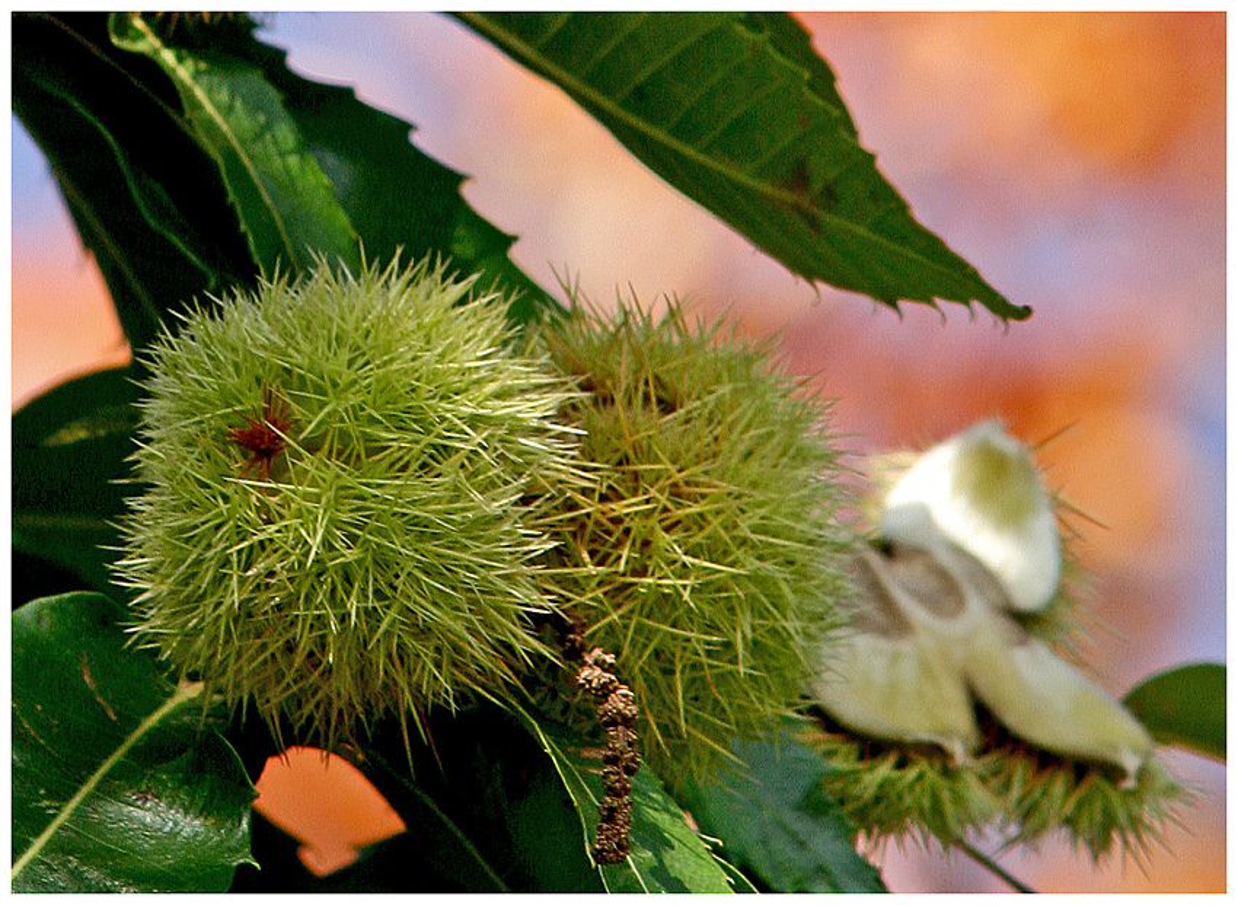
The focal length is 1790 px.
Is the breadth of the green spiky burr located at (345,499) smaller than 0.03 metres?
no
Longest side of the spiny husk located at (694,526) — how long in m?
around 0.06 metres
